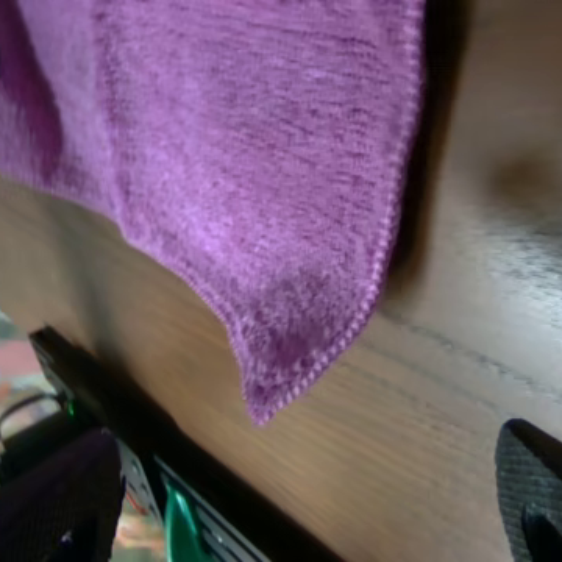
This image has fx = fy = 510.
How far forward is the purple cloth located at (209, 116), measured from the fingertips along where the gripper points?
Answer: ~102 mm
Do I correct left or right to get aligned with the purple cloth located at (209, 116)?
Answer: Left
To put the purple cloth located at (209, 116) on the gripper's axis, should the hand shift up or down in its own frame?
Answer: Up
